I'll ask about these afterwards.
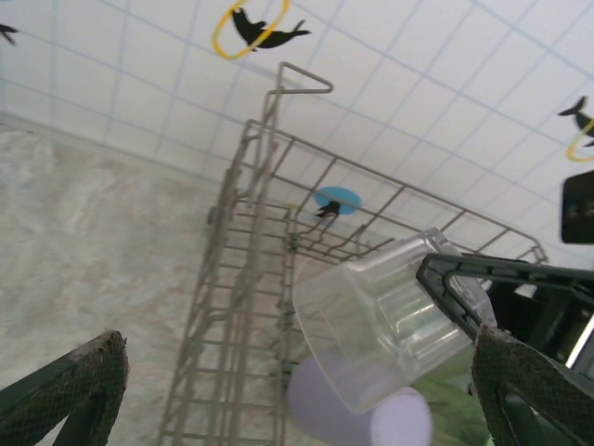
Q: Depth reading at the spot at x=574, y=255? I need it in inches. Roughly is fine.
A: 30
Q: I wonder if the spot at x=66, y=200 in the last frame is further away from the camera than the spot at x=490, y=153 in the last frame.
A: No.
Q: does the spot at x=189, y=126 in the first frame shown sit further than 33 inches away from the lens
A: No.
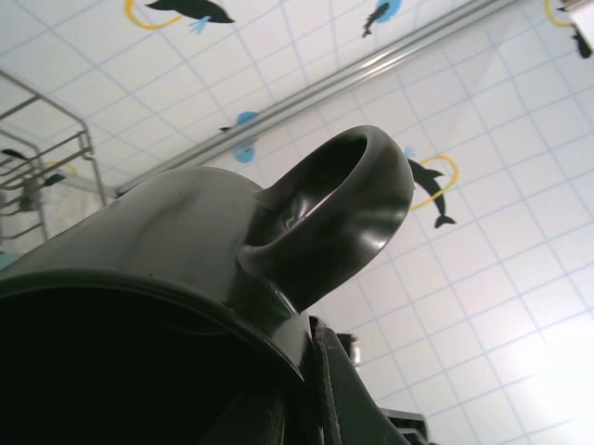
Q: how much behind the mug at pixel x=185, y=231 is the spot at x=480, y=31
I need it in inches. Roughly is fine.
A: 24
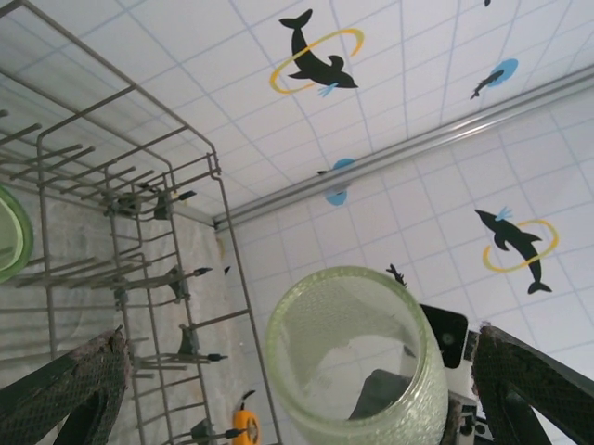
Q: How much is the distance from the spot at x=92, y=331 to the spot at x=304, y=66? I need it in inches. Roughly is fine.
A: 16
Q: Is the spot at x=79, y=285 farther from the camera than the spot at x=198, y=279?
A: No.
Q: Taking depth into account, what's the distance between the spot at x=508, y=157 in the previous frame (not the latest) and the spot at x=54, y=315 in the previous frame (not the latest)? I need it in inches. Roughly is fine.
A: 29
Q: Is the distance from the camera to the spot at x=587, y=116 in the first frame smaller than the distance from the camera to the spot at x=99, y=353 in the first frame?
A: No.
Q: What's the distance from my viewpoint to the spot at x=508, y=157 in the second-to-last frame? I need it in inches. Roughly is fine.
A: 26
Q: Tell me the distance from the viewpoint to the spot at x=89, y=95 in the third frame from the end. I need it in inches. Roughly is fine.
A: 19
